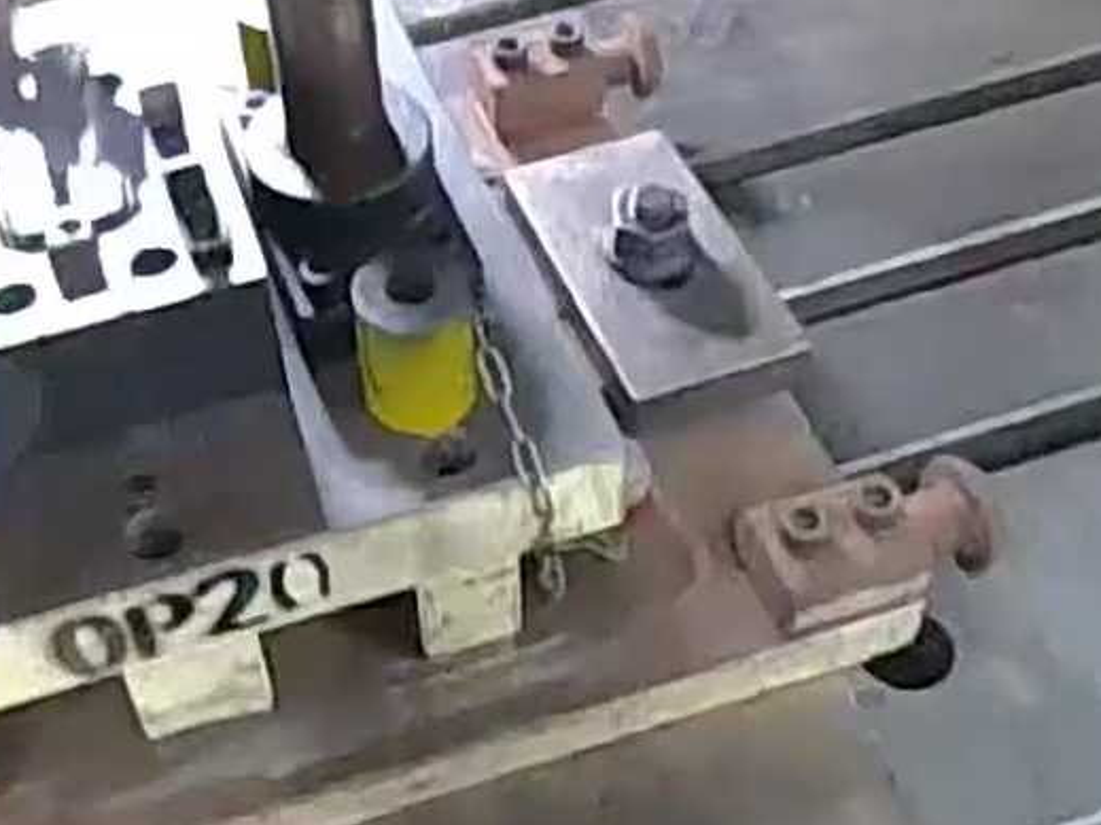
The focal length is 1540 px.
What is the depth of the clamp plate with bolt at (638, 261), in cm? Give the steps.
Endpoints: (595, 144), (729, 402)
True size ≈ 12.9 cm
Size in the image = √((729 - 595)² + (402 - 144)²) = 291 px
Distance = focal length × true size / size in the image = 1540 × 12.9 / 291 = 68.3 cm
